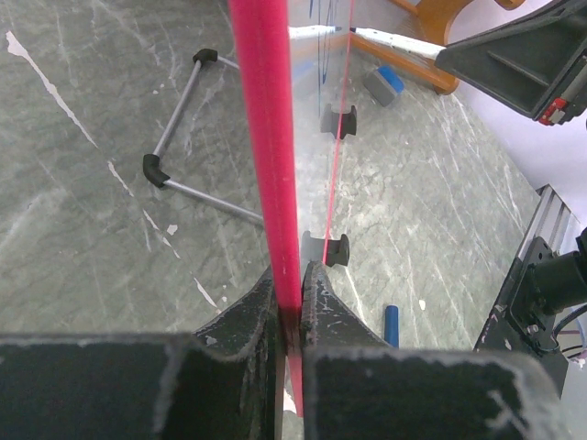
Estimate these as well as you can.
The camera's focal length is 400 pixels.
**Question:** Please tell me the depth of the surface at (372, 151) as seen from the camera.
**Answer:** roughly 0.447 m

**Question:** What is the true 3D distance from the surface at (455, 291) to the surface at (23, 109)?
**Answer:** roughly 0.406 m

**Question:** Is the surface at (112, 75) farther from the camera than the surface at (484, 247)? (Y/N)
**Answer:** N

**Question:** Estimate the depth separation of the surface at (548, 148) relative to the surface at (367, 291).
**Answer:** roughly 0.324 m

